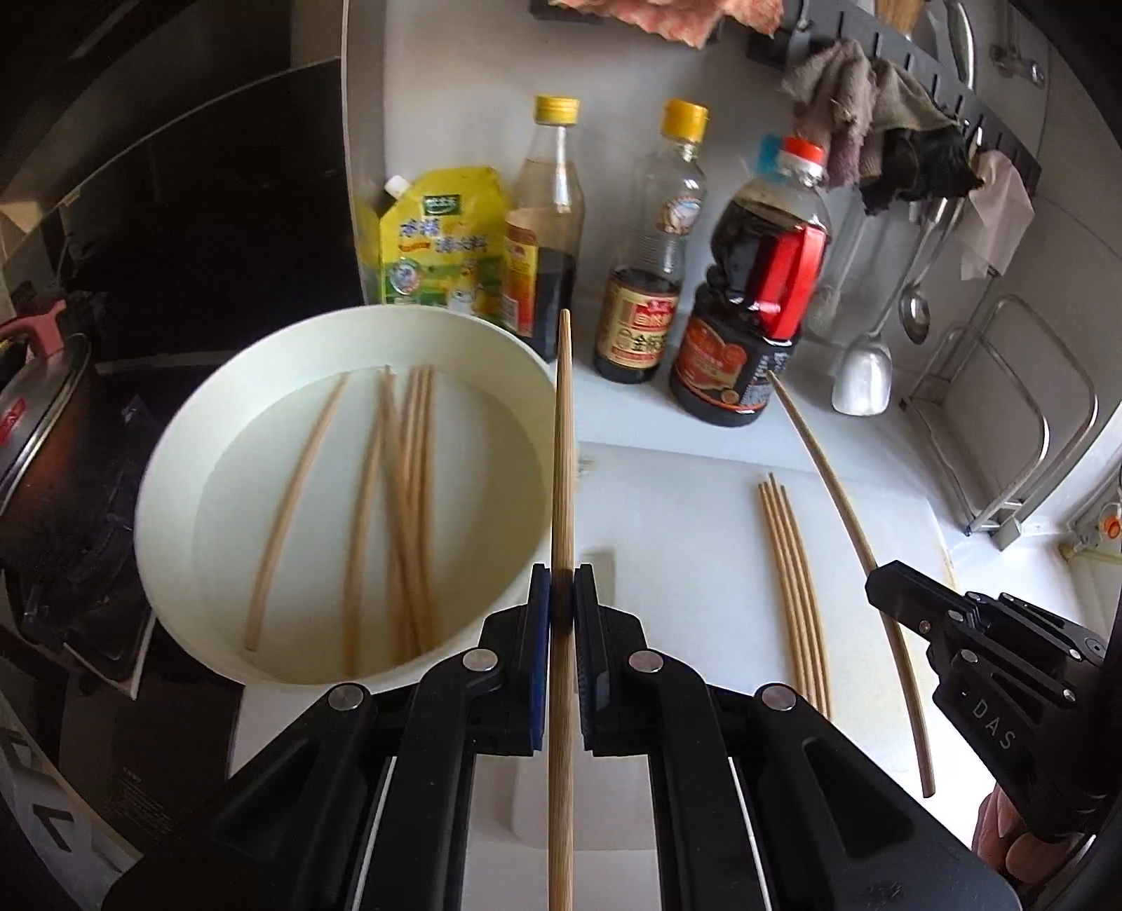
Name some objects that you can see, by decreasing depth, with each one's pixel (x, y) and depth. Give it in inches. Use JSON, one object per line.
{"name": "metal ladle", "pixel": [862, 387], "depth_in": 15.1}
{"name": "yellow seasoning pouch", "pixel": [442, 240], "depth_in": 14.2}
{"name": "soy sauce bottle", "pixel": [643, 291], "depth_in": 12.6}
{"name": "soy sauce bottle", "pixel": [545, 219], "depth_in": 11.5}
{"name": "white cutting board", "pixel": [680, 544], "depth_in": 10.8}
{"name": "soy sauce bottle", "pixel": [768, 244], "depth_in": 10.1}
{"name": "glass bottle yellow cap", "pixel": [549, 110], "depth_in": 8.9}
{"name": "glass bottle yellow cap", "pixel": [683, 120], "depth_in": 8.7}

